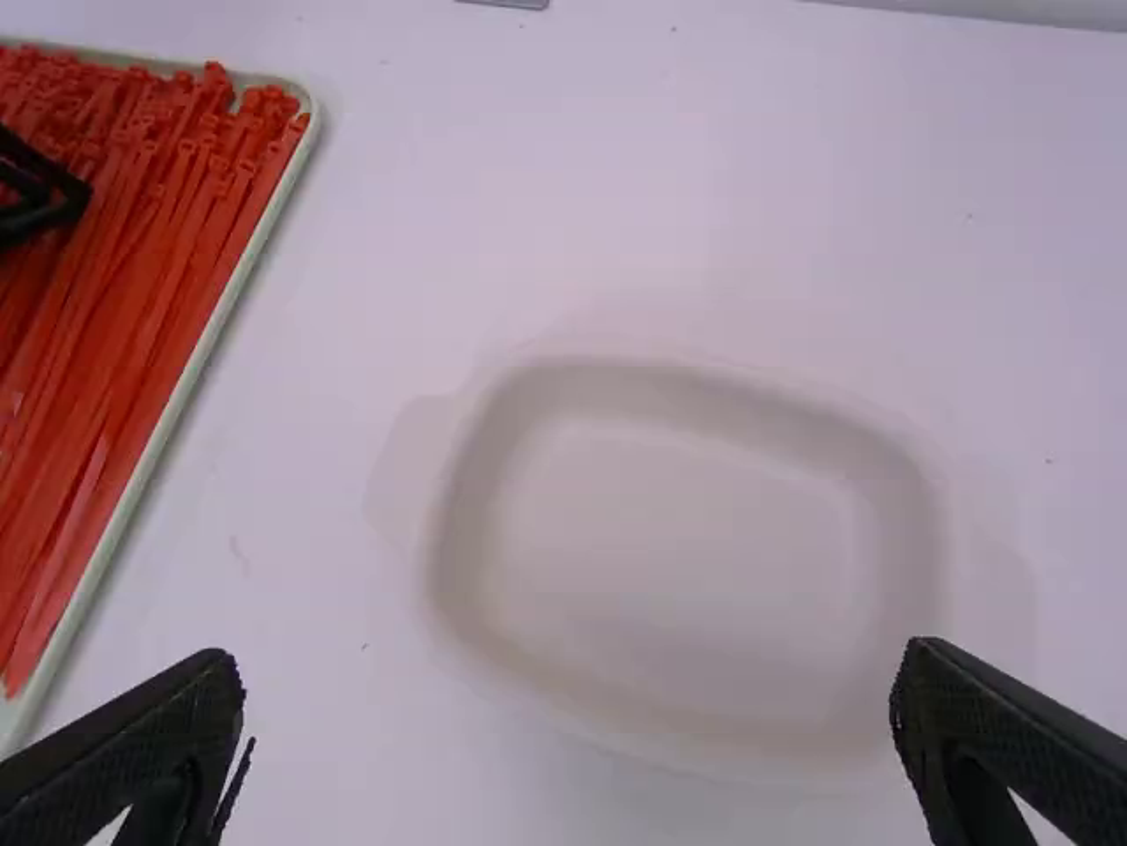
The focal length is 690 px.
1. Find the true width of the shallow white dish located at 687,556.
18.1 cm
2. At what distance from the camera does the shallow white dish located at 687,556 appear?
28.3 cm
